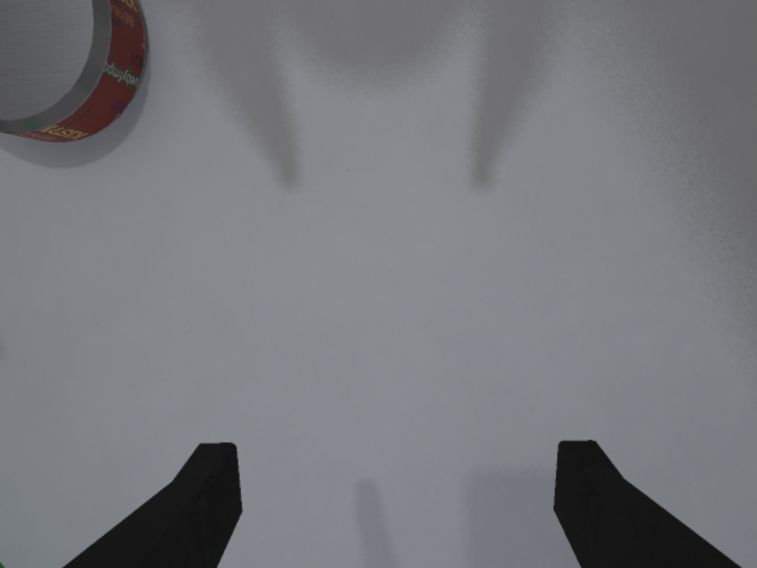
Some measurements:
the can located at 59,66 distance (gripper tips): 20 centimetres.
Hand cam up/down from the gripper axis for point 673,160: Up.
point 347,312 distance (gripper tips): 14 centimetres.
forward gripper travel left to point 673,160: 14 centimetres.
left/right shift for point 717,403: Right by 15 centimetres.
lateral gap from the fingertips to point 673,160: Right by 12 centimetres.
